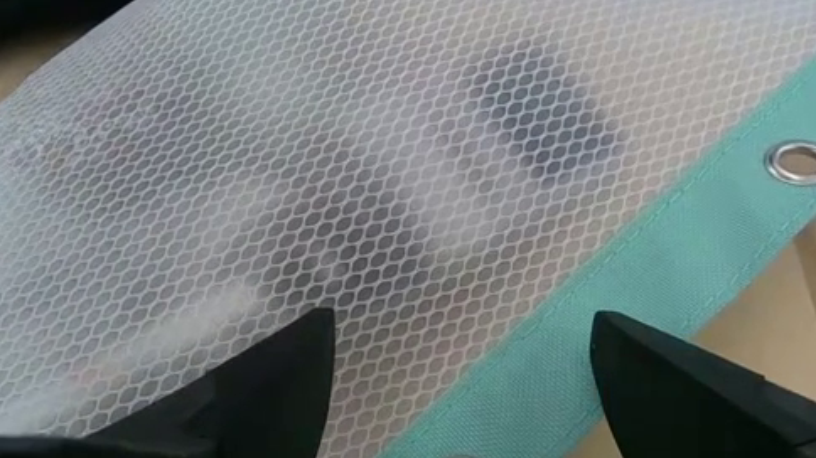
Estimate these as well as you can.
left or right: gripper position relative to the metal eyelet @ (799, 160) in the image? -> left
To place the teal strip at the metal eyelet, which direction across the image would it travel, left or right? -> right
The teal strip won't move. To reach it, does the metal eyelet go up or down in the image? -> down
